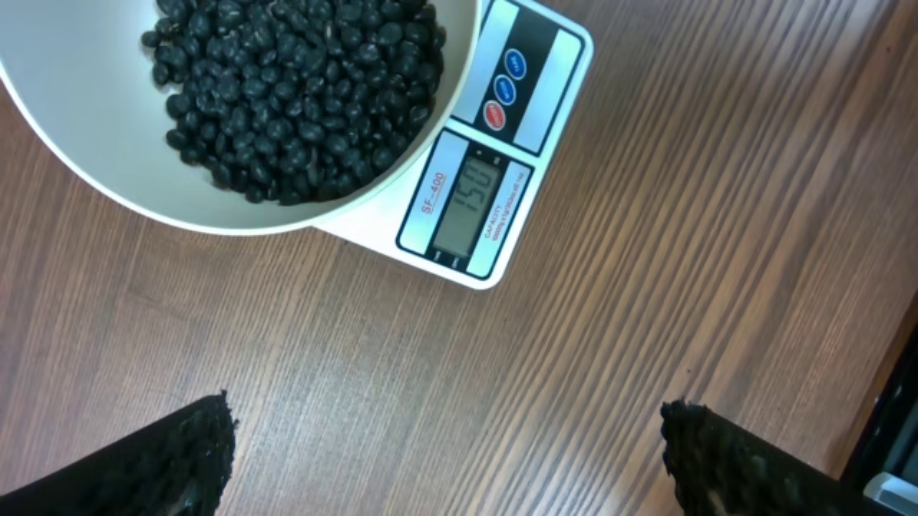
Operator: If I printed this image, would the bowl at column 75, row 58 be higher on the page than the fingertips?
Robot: Yes
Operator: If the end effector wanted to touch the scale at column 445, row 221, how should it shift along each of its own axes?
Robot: Left 7 millimeters, down 20 millimeters and forward 165 millimeters
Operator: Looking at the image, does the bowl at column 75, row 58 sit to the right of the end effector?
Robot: No
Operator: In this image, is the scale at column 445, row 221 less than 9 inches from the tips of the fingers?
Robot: Yes
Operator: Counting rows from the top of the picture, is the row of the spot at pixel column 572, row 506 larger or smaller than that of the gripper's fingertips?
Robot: Larger
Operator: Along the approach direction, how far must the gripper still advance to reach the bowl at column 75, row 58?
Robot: 127 millimeters
